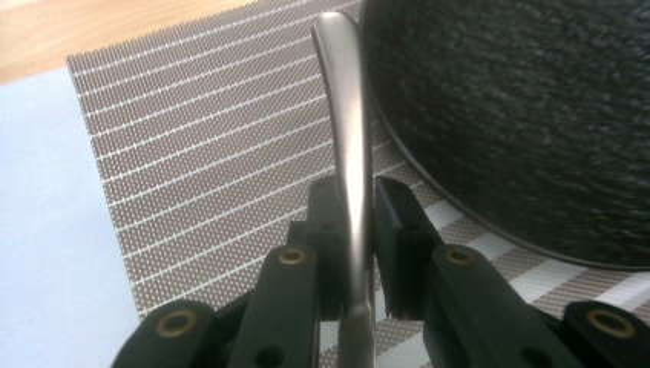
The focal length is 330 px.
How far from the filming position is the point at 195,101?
0.562 feet

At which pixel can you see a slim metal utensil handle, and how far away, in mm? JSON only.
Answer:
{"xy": [347, 131], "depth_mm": 95}

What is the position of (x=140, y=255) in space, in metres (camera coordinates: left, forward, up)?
(0.082, 0.146, -0.031)

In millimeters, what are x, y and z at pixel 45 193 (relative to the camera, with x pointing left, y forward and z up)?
(130, 154, -4)

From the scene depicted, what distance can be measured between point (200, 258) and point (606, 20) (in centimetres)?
23.9

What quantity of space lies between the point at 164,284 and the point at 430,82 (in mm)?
154

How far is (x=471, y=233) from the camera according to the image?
0.154 metres

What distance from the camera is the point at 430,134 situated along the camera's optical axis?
151 mm

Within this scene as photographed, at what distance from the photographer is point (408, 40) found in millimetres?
168

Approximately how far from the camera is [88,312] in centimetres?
13.8

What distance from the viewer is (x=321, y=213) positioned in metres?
0.085

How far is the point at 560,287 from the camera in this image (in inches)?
5.77

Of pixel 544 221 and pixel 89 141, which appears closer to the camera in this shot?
pixel 544 221

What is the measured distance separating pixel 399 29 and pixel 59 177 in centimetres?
18.0

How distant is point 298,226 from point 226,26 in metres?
0.146

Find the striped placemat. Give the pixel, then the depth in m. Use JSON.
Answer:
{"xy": [213, 154], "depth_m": 0.163}

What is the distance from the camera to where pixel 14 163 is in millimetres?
158

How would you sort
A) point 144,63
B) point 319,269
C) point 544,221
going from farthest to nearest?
point 144,63 → point 544,221 → point 319,269

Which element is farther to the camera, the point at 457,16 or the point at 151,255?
the point at 457,16
